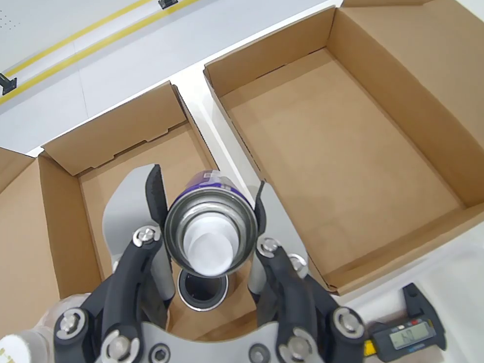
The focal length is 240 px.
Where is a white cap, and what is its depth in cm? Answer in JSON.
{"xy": [211, 238], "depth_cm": 9.9}
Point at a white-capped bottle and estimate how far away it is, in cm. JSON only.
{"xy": [23, 361], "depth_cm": 11.7}
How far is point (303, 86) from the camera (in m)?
0.358
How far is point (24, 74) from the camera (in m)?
1.840
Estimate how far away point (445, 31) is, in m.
0.326
